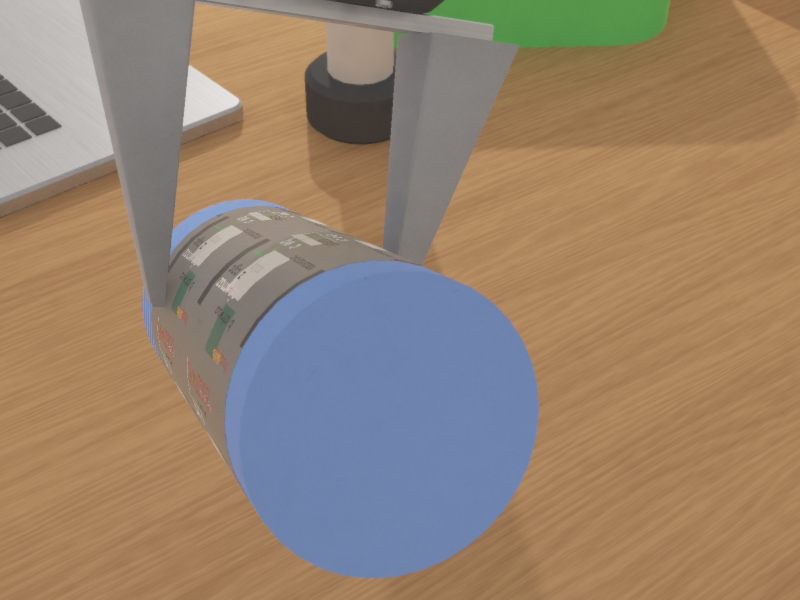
Input: How about the bottle, does it exceed 39mm across? True or false?
Output: true
